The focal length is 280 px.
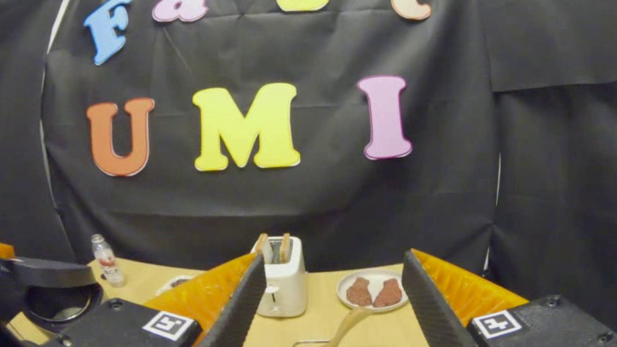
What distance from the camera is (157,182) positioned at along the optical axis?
87.3cm

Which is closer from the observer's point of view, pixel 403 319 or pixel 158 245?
pixel 403 319

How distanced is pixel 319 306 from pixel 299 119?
0.654 m

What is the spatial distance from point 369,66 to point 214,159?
653mm

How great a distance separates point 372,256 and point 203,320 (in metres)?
0.948

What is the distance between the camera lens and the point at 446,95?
88.1cm

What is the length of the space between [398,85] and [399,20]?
328 mm

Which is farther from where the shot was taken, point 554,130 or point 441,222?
point 441,222

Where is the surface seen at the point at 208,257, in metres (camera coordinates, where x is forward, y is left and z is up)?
(0.918, 0.368, -0.355)

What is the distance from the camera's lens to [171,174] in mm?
878

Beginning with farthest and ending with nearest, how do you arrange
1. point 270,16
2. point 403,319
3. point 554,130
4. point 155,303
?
point 270,16
point 554,130
point 403,319
point 155,303

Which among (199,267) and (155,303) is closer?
(155,303)

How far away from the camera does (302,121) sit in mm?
905

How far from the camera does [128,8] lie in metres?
0.727

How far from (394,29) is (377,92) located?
31.7 cm

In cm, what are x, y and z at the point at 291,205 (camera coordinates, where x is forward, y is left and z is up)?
(91.8, 5.6, -12.4)

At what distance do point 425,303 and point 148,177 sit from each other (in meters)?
0.987

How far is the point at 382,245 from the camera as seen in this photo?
3.092ft

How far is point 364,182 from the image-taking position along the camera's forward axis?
0.912m

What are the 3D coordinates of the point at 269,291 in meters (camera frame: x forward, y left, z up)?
(0.551, 0.089, -0.295)

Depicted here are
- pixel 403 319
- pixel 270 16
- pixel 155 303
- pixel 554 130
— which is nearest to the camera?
pixel 155 303

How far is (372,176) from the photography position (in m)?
0.913

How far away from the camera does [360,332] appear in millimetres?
508
